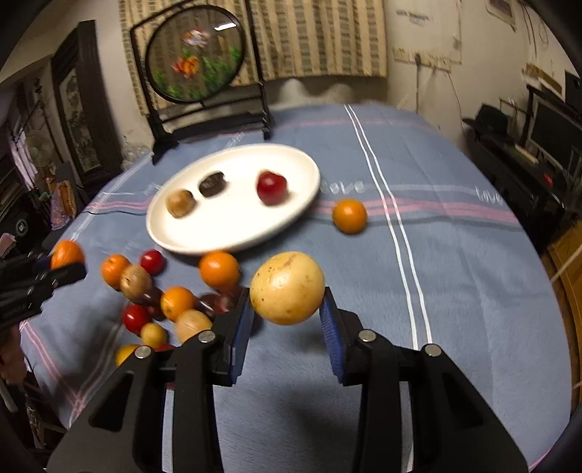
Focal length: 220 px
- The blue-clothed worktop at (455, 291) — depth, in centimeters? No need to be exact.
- 17 centimetres
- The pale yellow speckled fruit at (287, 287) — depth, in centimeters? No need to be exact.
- 10 centimetres
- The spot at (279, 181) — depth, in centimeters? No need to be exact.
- 27 centimetres
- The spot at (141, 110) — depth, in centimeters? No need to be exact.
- 103 centimetres
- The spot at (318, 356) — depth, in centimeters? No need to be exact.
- 16 centimetres
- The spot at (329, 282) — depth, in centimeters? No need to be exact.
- 20 centimetres
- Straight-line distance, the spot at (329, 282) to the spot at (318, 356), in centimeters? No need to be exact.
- 7 centimetres
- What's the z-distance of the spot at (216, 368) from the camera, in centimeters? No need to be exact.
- 6 centimetres
